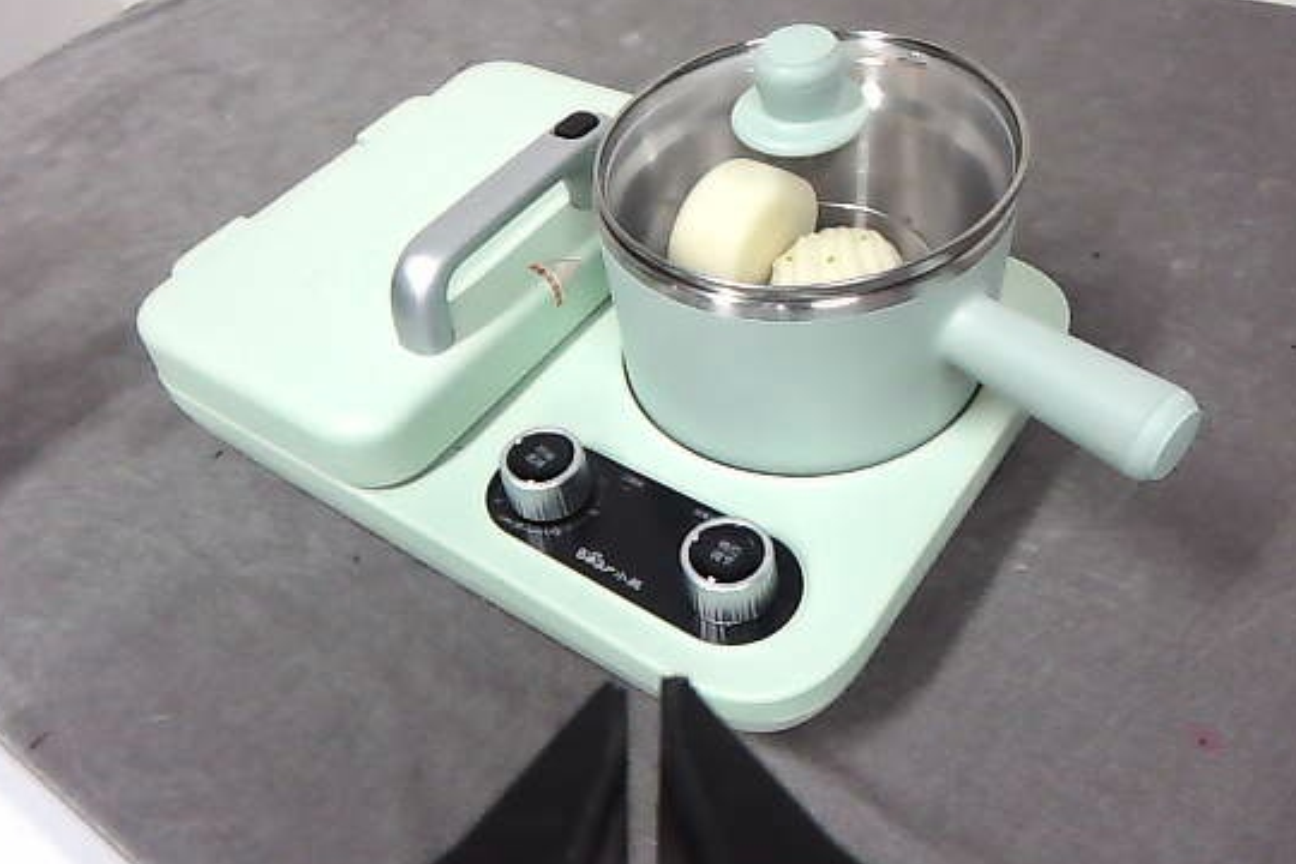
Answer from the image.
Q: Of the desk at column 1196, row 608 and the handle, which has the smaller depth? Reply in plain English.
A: In the depth comparison of the desk and the handle, the closer one is the handle.
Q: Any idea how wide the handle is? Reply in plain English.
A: From the image, the width of the handle is estimated at 1.1in.
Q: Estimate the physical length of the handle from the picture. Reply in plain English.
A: Judging from the image, the handle is about 3.4in long.
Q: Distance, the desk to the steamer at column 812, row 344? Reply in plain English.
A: The direct distance between the desk and the steamer works out to 7.6in.
